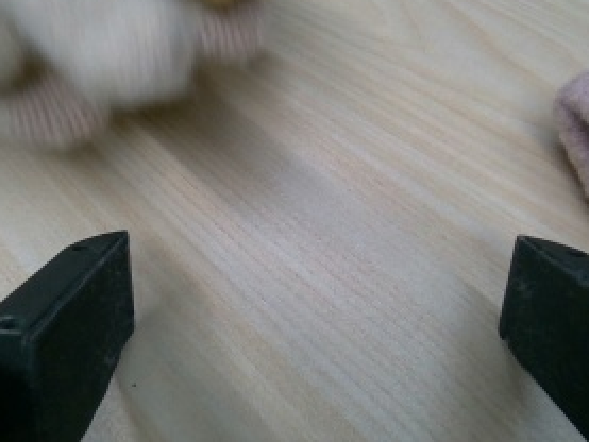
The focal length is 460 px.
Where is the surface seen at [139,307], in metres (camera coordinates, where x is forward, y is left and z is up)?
(0.102, 0.035, -0.019)

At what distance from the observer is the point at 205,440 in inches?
3.53

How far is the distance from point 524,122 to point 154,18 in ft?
0.343

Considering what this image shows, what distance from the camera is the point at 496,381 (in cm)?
9.8

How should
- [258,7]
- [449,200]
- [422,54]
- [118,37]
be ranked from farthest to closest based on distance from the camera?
[422,54]
[449,200]
[258,7]
[118,37]

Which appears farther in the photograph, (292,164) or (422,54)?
(422,54)

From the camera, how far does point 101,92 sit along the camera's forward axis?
8.0 cm

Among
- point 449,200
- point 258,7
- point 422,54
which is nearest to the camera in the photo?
point 258,7

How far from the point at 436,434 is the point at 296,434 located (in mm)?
28

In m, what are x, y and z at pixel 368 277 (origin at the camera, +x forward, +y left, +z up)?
(0.108, -0.017, -0.013)

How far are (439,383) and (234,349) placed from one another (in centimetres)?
4.3

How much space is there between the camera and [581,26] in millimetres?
155

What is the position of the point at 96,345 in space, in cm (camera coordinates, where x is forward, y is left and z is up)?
(7.2, 3.1, -2.0)

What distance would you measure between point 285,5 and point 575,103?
3.65 inches

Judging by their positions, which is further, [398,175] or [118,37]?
[398,175]

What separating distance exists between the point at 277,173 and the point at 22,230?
0.065 m

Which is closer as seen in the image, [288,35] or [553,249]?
[553,249]

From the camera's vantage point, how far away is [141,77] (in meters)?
0.079

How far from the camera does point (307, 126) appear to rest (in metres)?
0.129

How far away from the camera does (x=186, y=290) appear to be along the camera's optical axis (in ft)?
0.344

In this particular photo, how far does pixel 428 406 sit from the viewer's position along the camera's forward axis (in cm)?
9.5

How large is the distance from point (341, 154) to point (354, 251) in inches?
1.14

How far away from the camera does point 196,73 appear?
138 mm
